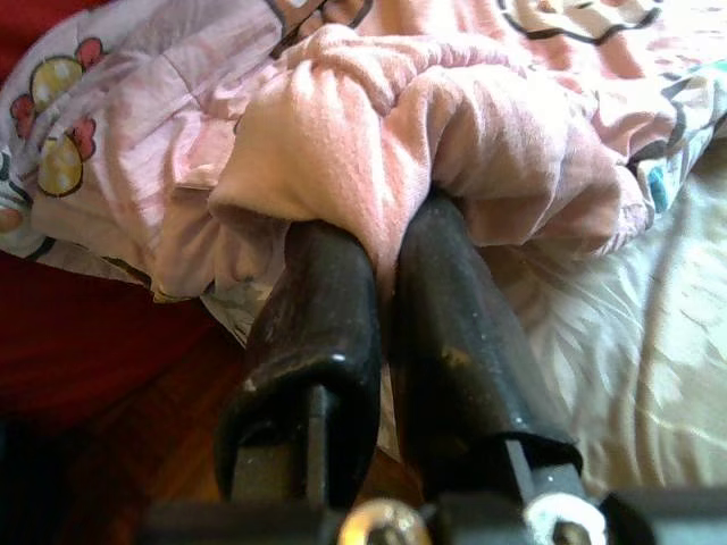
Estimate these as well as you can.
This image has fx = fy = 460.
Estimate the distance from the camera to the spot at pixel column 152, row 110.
About 0.427 m.
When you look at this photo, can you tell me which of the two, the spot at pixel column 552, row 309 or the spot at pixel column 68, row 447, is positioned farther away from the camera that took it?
The spot at pixel column 68, row 447, I'd say.
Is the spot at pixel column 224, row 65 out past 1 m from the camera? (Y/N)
N
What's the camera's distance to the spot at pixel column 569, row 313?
I'd say 0.339 m.
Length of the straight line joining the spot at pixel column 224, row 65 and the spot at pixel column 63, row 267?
Roughly 0.279 m.
